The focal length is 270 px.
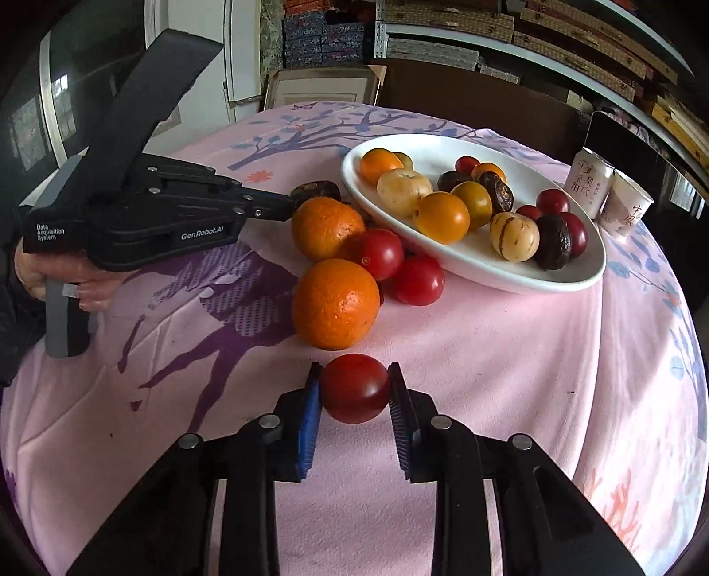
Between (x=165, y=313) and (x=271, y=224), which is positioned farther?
(x=271, y=224)

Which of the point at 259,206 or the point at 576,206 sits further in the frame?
the point at 576,206

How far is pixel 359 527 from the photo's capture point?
3.36 inches

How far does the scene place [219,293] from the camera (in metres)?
0.166

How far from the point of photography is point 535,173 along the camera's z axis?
25.2 centimetres

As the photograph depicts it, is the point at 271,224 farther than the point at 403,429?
Yes

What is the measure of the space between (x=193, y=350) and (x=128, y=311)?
8.0cm

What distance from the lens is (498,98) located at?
2.339ft

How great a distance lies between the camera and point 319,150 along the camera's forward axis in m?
0.311

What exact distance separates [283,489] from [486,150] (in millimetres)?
382

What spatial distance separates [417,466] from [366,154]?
0.760 feet

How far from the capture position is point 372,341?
147mm

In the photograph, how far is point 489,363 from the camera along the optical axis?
138 millimetres

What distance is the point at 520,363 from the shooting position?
0.447 ft

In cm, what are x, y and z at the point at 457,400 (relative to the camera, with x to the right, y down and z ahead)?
(5.0, 4.9, 12.5)

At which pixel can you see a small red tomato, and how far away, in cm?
[356, 388], 10.1 cm

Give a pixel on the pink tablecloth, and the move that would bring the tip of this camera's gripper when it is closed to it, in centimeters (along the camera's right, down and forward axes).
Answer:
(488,355), offset (7.4, -0.7, 1.2)

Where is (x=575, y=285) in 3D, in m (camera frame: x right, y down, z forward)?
(0.135, -0.011, 0.129)

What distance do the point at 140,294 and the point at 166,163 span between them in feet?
0.329
